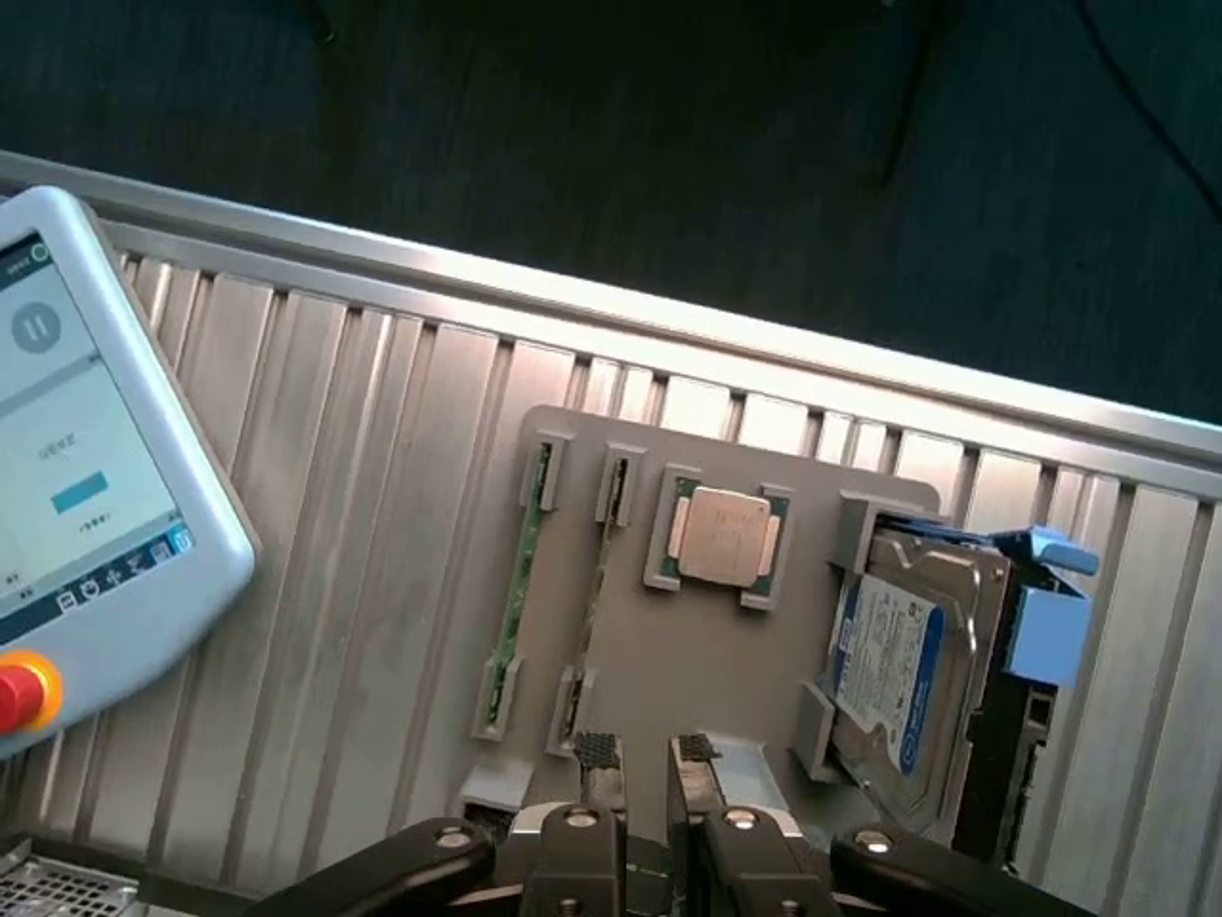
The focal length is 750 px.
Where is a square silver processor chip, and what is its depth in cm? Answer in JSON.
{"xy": [722, 535], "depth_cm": 35.5}
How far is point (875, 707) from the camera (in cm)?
29.2
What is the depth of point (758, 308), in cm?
124.1
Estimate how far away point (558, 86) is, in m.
1.255
